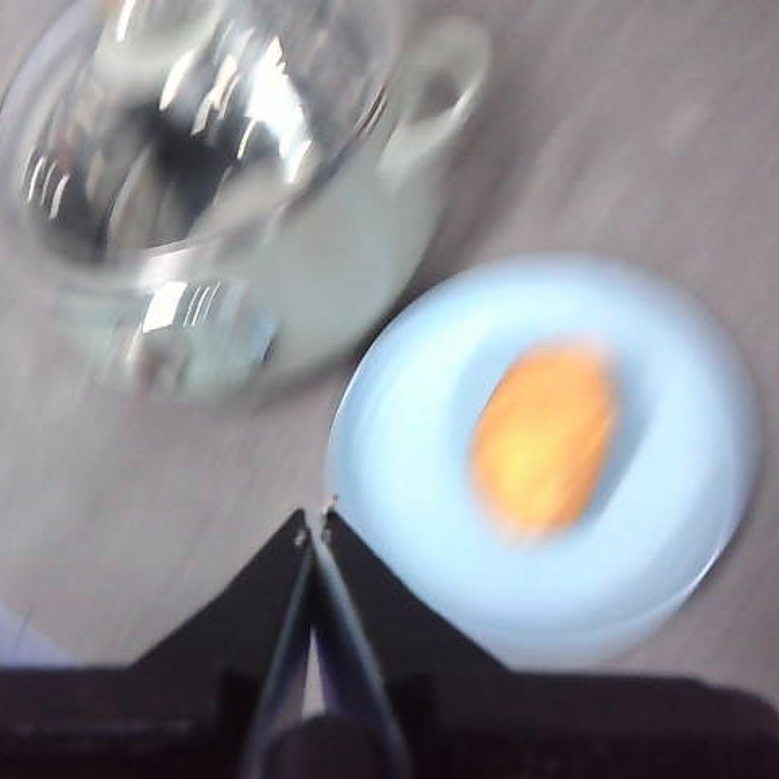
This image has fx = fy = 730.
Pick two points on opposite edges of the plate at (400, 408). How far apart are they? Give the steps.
Physical size ≈ 20.1 cm
Edge pixels: (392, 322), (709, 569)
Size in pixels = sqrt((709 - 392)^2 + (569 - 322)^2) = 402 px
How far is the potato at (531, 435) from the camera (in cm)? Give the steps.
Physical size ≈ 5.9 cm
Edge pixels: (478, 420), (604, 457)
Size in pixels = sqrt((604 - 478)^2 + (457 - 420)^2) = 131 px
Distance = focal length * physical size / size in pixels = 730 * 5.9 / 131 = 32.9 cm
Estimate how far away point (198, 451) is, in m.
0.45
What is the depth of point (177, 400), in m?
0.47
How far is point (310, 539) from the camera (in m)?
0.12
